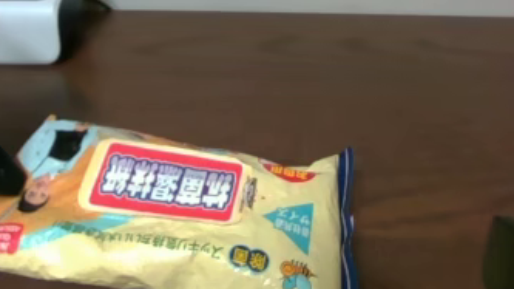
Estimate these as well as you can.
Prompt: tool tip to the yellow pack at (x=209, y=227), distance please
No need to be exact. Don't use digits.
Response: Seventeen centimetres

